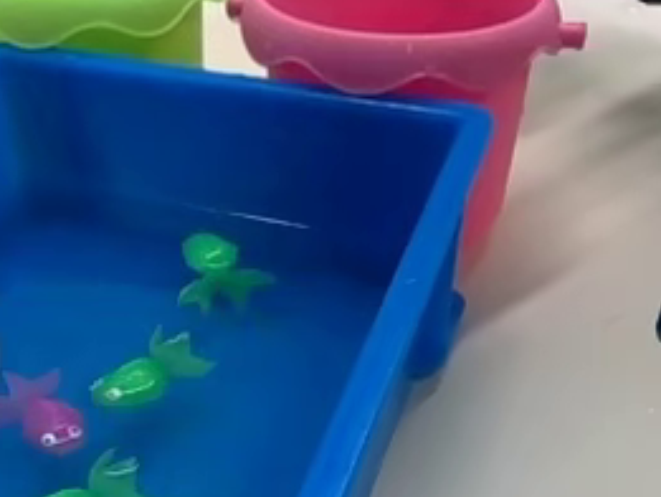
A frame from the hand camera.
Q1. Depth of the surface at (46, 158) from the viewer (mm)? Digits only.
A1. 370

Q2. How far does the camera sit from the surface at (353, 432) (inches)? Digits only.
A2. 8.1

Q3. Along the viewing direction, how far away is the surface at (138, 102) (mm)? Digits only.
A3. 350

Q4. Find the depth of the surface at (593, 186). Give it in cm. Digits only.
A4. 42.3

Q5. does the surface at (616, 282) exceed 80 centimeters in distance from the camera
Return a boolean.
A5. false

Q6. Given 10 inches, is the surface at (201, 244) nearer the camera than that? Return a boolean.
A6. false

